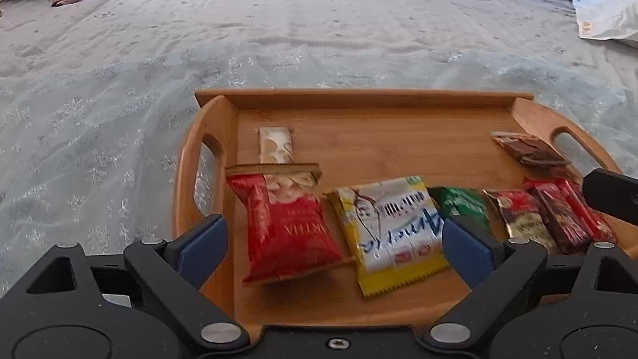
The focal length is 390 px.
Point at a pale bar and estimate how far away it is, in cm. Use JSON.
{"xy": [276, 144], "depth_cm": 29.8}
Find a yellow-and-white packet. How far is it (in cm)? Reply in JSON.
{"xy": [393, 230], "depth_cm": 23.3}
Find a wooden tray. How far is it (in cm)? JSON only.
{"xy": [214, 130], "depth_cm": 29.6}
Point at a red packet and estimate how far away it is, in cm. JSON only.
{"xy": [283, 219], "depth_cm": 20.9}
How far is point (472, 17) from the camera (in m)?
0.81
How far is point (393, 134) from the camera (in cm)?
35.2
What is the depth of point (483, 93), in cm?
41.3
